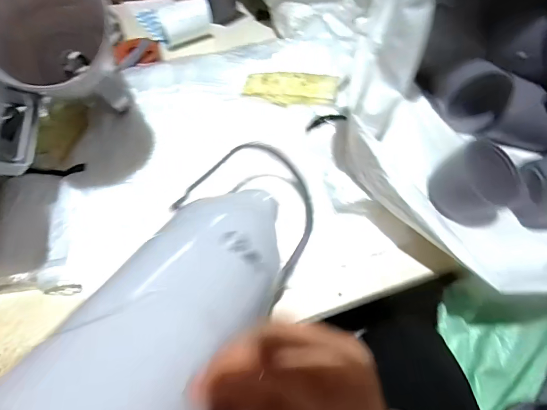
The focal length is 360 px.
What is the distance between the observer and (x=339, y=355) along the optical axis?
0.19 m

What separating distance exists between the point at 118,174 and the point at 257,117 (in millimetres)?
256

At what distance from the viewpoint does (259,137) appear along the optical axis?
24.70 inches

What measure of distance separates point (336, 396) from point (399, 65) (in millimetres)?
436

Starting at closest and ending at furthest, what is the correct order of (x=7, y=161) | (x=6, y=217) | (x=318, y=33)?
(x=7, y=161)
(x=6, y=217)
(x=318, y=33)

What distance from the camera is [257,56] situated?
2.314ft

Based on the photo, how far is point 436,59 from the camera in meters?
0.61

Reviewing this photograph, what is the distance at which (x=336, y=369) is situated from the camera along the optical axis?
178 millimetres

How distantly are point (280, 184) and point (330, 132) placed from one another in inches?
5.03

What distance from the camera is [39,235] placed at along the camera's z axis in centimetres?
58.5

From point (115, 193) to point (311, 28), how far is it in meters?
0.52

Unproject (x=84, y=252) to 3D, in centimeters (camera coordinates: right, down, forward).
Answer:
(-27.7, 7.0, 52.0)

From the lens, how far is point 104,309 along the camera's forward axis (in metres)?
0.27

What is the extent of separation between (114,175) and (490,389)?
691mm

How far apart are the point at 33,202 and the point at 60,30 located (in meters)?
0.30

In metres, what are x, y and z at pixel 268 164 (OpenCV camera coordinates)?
(-0.008, -0.067, 0.589)

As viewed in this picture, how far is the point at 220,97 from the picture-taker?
650mm

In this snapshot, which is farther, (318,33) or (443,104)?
(318,33)

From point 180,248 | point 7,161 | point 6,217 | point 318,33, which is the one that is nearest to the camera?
point 180,248

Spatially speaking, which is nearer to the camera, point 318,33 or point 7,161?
point 7,161

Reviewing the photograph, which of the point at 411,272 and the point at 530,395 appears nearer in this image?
the point at 411,272

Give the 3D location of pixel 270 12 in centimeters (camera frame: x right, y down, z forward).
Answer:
(-0.6, -47.7, 87.8)

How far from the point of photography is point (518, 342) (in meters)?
0.57
